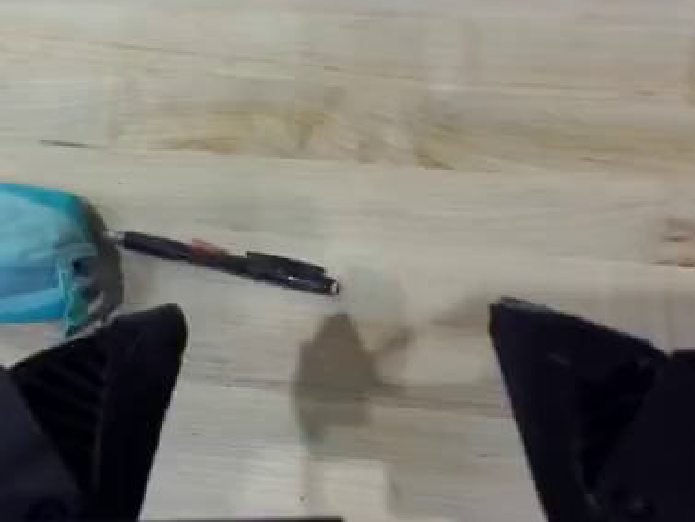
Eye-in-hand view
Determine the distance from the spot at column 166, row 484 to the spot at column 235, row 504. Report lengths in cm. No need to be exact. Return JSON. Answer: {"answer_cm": 4}
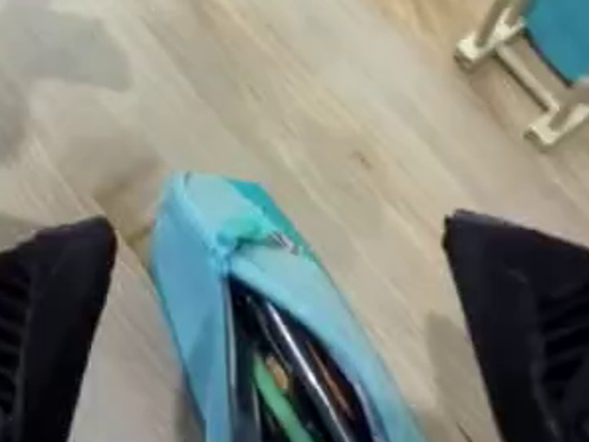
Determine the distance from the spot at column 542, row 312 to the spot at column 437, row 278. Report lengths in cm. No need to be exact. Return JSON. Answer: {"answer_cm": 28}
